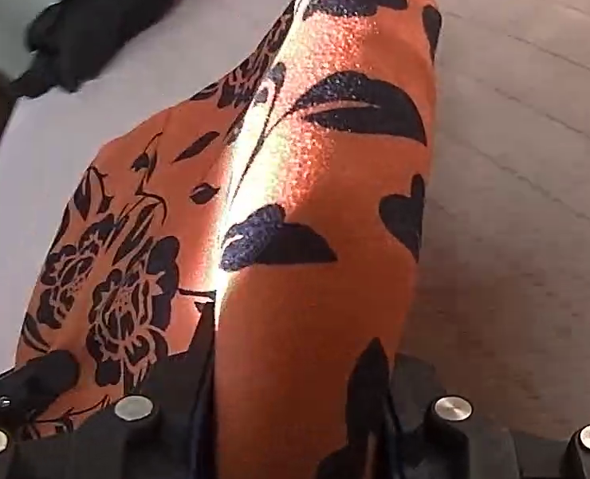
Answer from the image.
The camera is separated from pixel (x=9, y=316) by 0.44 meters.
The camera is separated from pixel (x=301, y=448) by 0.08 meters.
The camera is separated from pixel (x=484, y=46) by 0.26 meters.
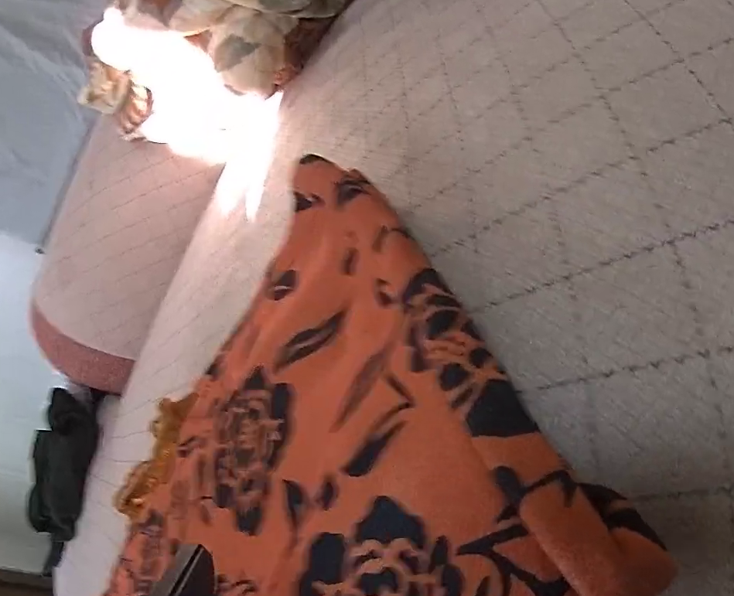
The camera is separated from pixel (x=665, y=93) by 0.13 meters.
The camera is separated from pixel (x=654, y=254) by 0.12 meters.
The camera is separated from pixel (x=685, y=341) by 0.10 meters.
